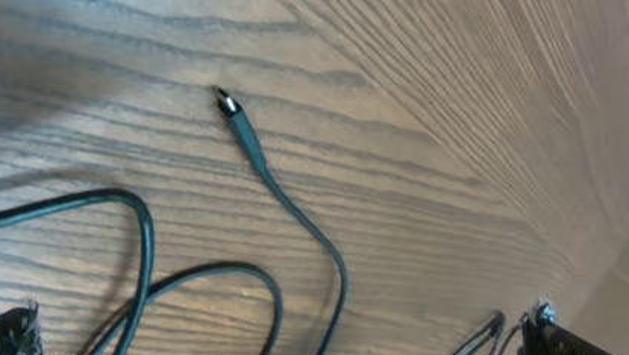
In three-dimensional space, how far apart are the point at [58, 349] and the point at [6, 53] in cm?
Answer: 12.1
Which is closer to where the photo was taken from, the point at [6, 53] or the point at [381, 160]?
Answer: point at [6, 53]
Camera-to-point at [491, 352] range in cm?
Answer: 66.8
